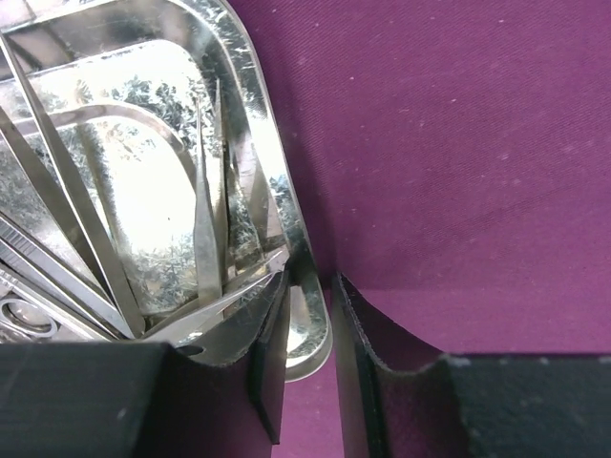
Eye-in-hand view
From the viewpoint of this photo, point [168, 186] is 134 mm away.
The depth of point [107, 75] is 117 mm.
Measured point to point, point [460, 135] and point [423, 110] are 14 mm apart.
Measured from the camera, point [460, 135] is 114 mm away.
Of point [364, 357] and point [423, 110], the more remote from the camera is point [423, 110].
